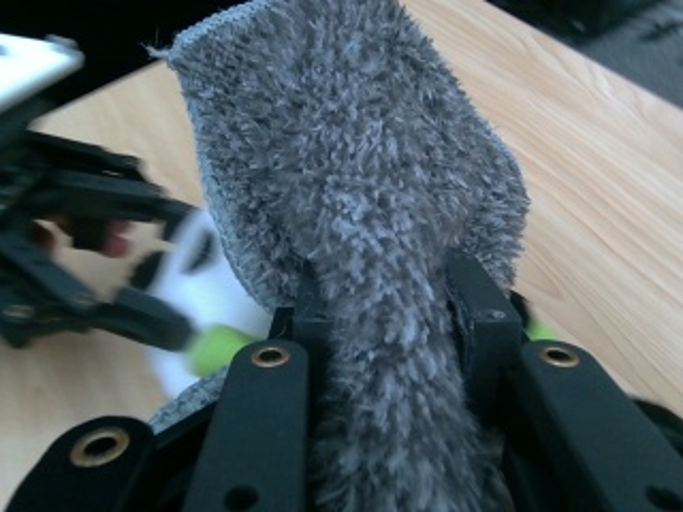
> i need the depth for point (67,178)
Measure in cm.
Approximately 22 cm.
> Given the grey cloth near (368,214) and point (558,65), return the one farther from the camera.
point (558,65)
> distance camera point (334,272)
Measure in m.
Roughly 0.08 m.
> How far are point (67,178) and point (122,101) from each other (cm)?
Around 24 cm, point to point.
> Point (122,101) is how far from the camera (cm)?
The depth is 42 cm.
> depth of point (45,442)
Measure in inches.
Depth: 10 in.
